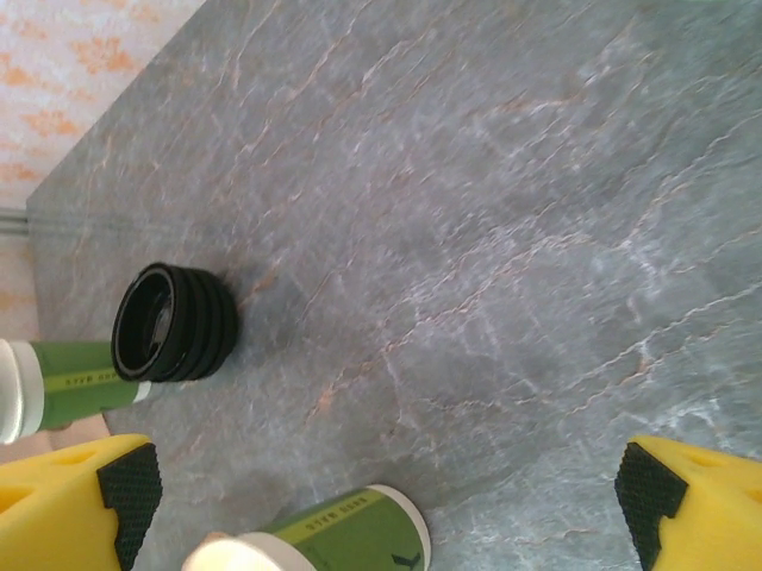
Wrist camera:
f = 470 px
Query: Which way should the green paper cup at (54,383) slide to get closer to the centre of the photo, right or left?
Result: right
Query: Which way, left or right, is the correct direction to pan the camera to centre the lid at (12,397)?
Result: left
